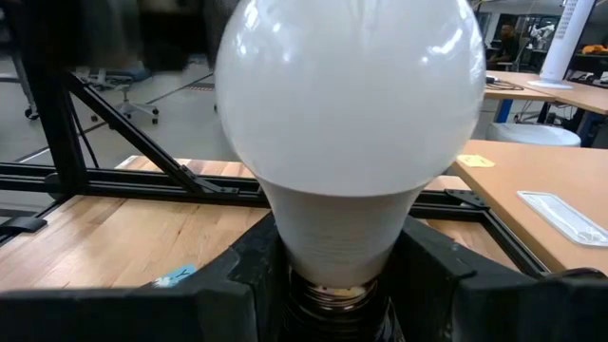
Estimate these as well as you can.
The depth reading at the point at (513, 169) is 74.4 cm.
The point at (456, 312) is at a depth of 6.0 cm.
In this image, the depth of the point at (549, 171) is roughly 74.9 cm.
